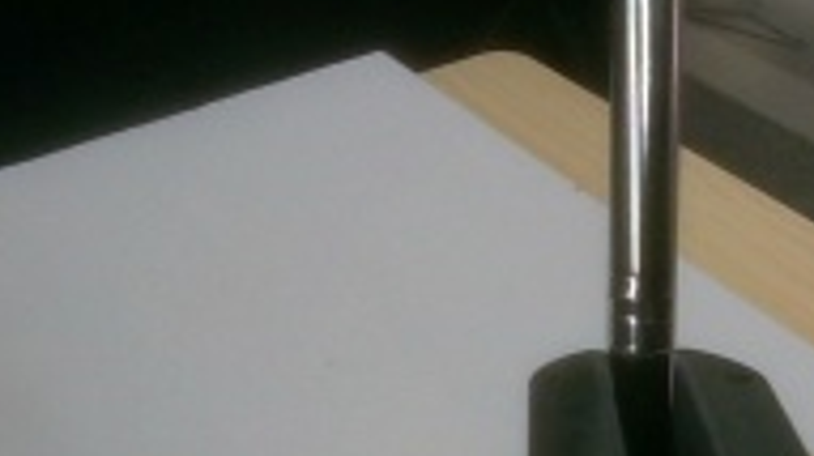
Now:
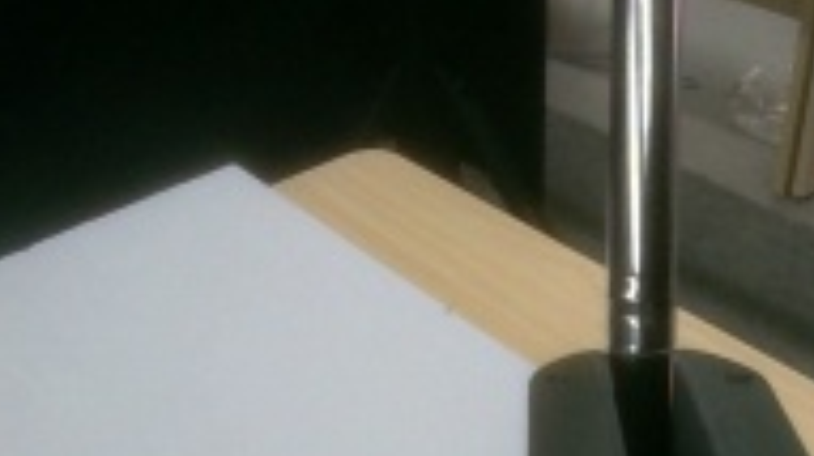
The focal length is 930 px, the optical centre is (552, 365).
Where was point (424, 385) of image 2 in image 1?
[559, 251]
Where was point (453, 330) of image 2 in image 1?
[586, 208]
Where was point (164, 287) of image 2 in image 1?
[325, 153]
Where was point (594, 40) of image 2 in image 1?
out of view
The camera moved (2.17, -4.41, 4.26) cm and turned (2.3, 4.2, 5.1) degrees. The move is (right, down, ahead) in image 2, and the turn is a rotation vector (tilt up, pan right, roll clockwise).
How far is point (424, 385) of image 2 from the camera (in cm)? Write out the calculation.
In image 1: (559, 251)
Lens distortion: small
Corrected for the turn = (559, 251) rotated by (-2.3, -4.2, -5.1) degrees = (482, 291)
Parallax in y = 291 − 385 = -94 px
Pixels from centre = 291 − 365 = -74 px
Depth = (focal length × move down − pixels from centre × move ahead) ÷ parallax = (930 × (-4.41) − (-74) × 4.26) ÷ (-94) = (-4101.3 − (-315.24)) ÷ (-94) = -3786.06 ÷ (-94) = 40.3 cm
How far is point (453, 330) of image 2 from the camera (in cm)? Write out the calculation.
In image 1: (586, 208)
Lens distortion: small
Corrected for the turn = (586, 208) rotated by (-2.3, -4.2, -5.1) degrees = (506, 247)
Parallax in y = 247 − 330 = -83 px
Pixels from centre = 247 − 365 = -118 px
Depth = (focal length × move down − pixels from centre × move ahead) ÷ parallax = (930 × (-4.41) − (-118) × 4.26) ÷ (-83) = (-4101.3 − (-502.68)) ÷ (-83) = -3598.62 ÷ (-83) = 43.4 cm
